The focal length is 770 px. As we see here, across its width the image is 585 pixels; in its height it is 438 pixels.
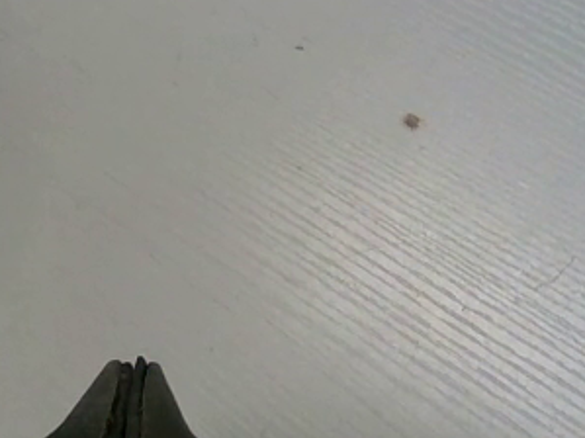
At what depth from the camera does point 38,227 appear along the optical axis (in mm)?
327

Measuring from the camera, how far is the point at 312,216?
30.0 centimetres

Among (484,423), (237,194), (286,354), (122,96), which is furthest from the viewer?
(122,96)

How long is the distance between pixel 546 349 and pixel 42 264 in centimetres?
20.1

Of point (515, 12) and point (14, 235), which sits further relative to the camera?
point (14, 235)

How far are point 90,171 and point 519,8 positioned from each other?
179 mm

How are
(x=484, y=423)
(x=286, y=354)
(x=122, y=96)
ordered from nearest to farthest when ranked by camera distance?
(x=484, y=423), (x=286, y=354), (x=122, y=96)

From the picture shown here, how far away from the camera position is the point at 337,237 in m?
0.296

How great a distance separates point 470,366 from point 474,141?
0.081 m

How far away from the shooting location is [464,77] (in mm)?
301

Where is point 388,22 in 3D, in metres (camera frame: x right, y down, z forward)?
(0.036, -0.075, 0.314)

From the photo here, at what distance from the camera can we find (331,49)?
317 mm

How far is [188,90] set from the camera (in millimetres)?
327

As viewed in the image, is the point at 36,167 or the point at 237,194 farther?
the point at 36,167

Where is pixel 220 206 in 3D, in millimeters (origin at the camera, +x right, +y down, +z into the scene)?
(-29, -5, 310)

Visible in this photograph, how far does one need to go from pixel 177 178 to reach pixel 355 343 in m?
0.100

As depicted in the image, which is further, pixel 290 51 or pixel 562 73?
pixel 290 51

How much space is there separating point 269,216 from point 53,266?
9.7cm

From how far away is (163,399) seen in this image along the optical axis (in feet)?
0.387

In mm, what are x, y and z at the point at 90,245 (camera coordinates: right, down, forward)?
(-86, 11, 319)

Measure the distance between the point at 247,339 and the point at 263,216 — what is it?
0.049 m

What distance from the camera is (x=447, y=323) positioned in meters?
0.279

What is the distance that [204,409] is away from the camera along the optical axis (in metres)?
0.290
